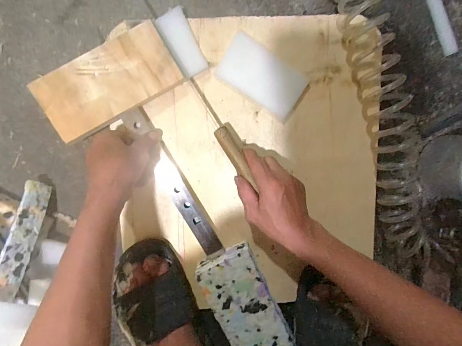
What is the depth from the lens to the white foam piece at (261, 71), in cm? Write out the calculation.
Opposite edges: (226, 50), (298, 101)
Real size parallel to the image plane ≈ 13.3 cm
Size in the image = √((298 - 226)² + (101 - 50)²) = 88 px
Focal length ≈ 280 px
Distance from the camera = focal length × real size / size in the image = 280 × 13.3 / 88 = 42.3 cm
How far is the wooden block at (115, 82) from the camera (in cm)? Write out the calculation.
Opposite edges: (45, 115), (168, 49)
Real size parallel to the image plane ≈ 19.3 cm
Size in the image = √((168 - 45)² + (115 - 49)²) = 140 px
Distance from the camera = focal length × real size / size in the image = 280 × 19.3 / 140 = 38.6 cm
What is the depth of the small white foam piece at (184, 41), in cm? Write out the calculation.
Opposite edges: (166, 12), (195, 75)
Real size parallel to the image plane ≈ 10.0 cm
Size in the image = √((195 - 166)² + (75 - 12)²) = 69 px
Distance from the camera = focal length × real size / size in the image = 280 × 10.0 / 69 = 40.6 cm
